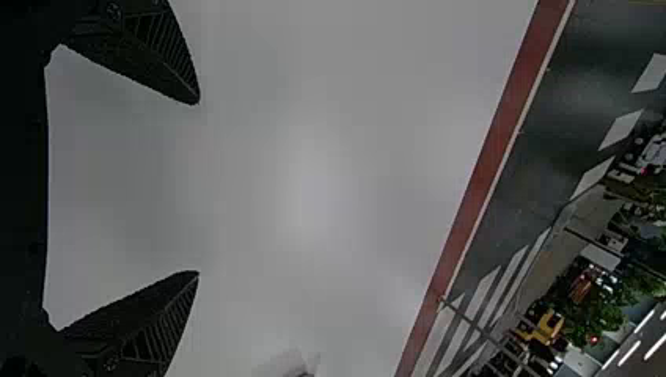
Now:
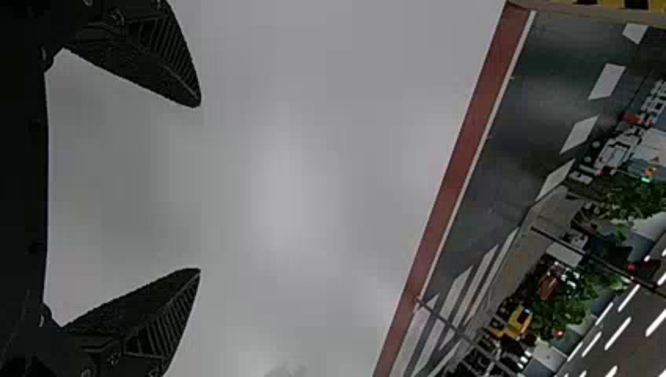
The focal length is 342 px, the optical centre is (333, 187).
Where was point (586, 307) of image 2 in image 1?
[624, 313]
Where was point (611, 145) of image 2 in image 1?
[657, 141]
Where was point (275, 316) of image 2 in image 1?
[290, 315]
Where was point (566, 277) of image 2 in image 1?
[602, 281]
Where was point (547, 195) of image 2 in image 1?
[582, 195]
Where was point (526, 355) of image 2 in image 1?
[557, 361]
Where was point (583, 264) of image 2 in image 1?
[621, 268]
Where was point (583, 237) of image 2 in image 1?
[622, 240]
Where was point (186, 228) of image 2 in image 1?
[191, 220]
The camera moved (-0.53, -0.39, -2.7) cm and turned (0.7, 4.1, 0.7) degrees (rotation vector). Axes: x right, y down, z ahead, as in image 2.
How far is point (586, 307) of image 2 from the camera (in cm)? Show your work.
In image 1: (624, 313)
Lens distortion: small
Corrected for the turn = (624, 313) rotated by (-0.7, -4.1, -0.7) degrees = (587, 307)
Shift in x = 587 - 586 = 1 px, too small to triangulate
Depth by eye ~ 996.9 cm
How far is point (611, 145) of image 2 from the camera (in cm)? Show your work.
In image 1: (657, 141)
Lens distortion: small
Corrected for the turn = (657, 141) rotated by (-0.7, -4.1, -0.7) degrees = (612, 144)
Shift in x = 612 - 611 = 1 px, too small to triangulate
Depth by eye ~ 780.5 cm
